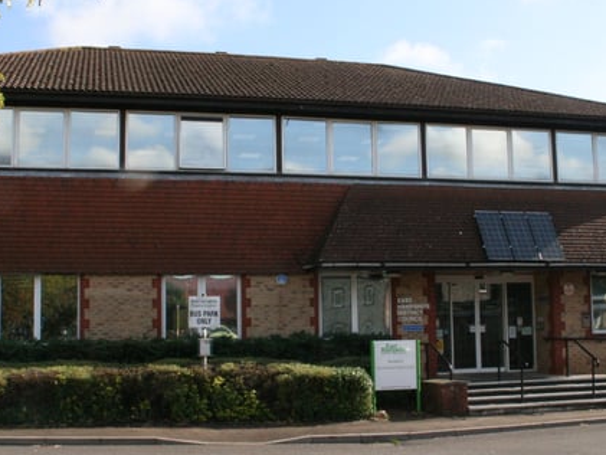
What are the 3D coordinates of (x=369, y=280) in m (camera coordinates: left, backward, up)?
(-1.41, -18.03, -1.12)

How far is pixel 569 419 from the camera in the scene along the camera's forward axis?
558 inches

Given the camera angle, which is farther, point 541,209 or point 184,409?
point 541,209

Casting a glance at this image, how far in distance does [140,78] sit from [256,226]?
4338 mm

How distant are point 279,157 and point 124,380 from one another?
6.66 m

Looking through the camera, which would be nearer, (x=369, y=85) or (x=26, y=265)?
(x=26, y=265)

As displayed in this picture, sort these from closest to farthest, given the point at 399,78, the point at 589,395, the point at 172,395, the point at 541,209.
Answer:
the point at 172,395 → the point at 589,395 → the point at 541,209 → the point at 399,78

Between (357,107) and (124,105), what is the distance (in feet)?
16.1

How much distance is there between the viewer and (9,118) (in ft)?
56.5

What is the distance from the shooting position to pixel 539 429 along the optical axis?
13657mm

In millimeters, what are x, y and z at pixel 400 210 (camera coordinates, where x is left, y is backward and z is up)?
(-2091, -18098, 353)

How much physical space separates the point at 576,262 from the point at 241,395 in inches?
329

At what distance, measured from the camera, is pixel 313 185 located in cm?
1823

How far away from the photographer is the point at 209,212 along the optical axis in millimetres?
17657

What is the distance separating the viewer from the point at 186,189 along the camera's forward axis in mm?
17644

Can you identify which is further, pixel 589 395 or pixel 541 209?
pixel 541 209

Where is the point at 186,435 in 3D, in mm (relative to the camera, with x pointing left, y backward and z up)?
(1683, -12298, -3007)

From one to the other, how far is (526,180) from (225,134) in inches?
275

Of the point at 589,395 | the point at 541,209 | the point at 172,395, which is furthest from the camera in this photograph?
the point at 541,209

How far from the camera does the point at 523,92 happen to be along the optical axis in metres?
22.3

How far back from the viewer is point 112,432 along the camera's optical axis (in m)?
12.4

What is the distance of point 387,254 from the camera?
56.1 ft

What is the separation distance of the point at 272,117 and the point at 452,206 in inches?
172
